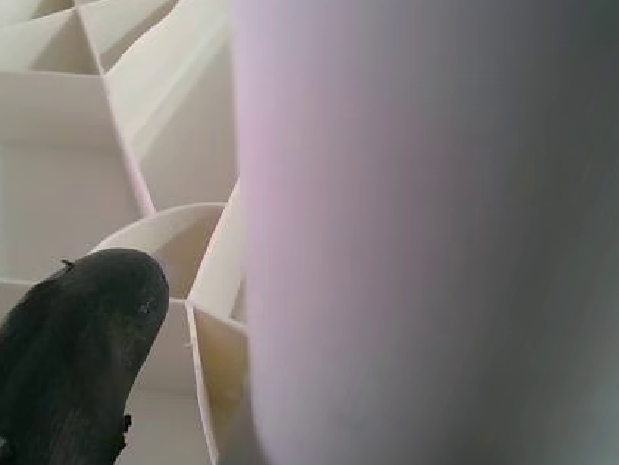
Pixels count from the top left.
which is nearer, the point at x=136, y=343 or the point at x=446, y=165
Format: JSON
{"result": "point at x=446, y=165"}
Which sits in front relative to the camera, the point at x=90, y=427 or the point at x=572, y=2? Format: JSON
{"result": "point at x=572, y=2"}
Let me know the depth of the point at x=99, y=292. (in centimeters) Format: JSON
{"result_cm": 8.0}
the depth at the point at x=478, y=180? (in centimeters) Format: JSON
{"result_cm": 4.9}
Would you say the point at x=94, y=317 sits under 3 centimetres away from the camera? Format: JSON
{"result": false}
